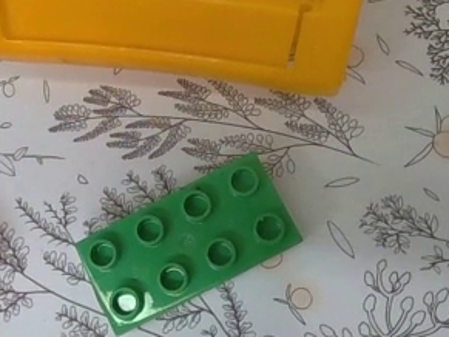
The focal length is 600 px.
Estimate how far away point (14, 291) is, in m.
0.21
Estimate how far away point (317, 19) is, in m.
0.16
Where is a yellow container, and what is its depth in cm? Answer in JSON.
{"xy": [144, 20], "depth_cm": 17.6}
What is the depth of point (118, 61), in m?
0.19
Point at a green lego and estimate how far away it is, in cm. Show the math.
Position in the image: (189, 241)
Endpoints: (95, 291), (278, 195)
Size in pixels = √((278 − 95)² + (291 − 195)²) = 207 px
Physical size ≈ 6.3 cm
Depth = focal length × physical size / size in pixels = 600 × 6.3 / 207 = 18.3 cm
